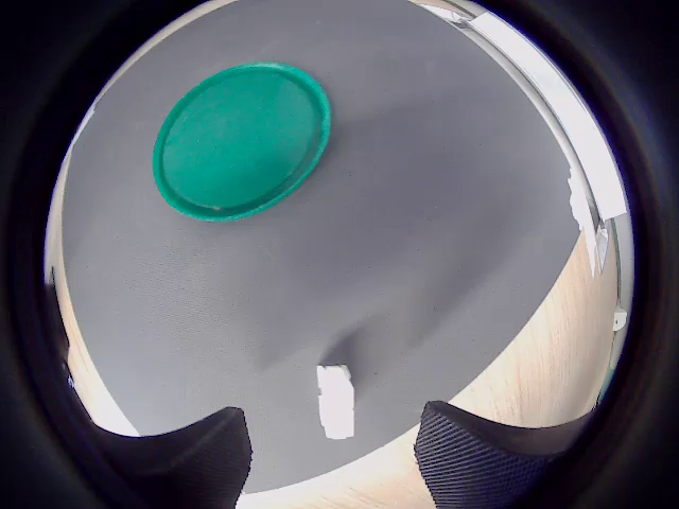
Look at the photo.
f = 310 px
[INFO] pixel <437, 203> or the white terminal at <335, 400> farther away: Pixel <437, 203>.
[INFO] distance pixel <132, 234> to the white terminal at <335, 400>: 115 mm.
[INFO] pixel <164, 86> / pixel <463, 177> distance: 182 mm.
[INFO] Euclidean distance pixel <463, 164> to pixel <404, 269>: 61 mm.
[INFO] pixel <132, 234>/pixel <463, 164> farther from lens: Pixel <463, 164>.
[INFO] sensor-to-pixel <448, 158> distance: 126 mm.
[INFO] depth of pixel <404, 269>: 120 mm.
